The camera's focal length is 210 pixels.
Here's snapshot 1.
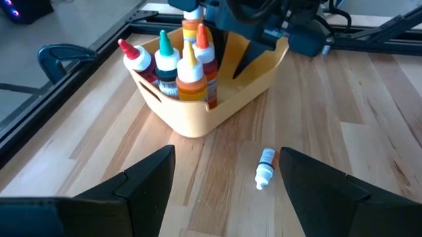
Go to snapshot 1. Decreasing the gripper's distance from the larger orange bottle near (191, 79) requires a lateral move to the left.
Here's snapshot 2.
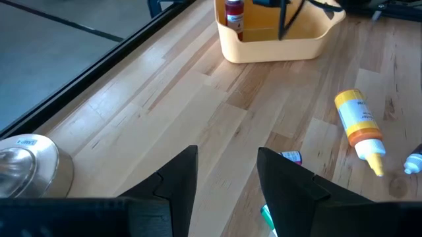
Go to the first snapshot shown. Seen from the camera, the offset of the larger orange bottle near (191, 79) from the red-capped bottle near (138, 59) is 0.061 meters right, 0.026 meters down and 0.018 meters back.
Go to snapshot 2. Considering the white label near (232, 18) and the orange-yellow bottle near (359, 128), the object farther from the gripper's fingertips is the white label.
